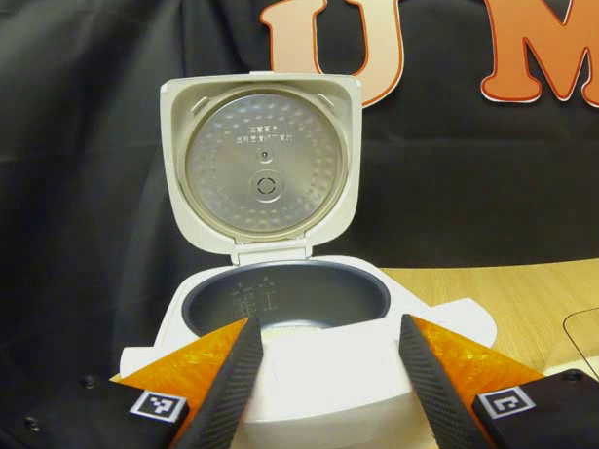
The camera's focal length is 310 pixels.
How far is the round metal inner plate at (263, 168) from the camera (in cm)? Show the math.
Actual span ≈ 19.1 cm
Edge pixels: (186, 163), (343, 163)
Span in the image = 343 - 186 = 157 px
Distance = focal length · actual span / span in the image = 310 · 19.1 / 157 = 37.7 cm
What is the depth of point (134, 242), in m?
0.592
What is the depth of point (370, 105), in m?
0.559
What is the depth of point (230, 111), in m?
0.330
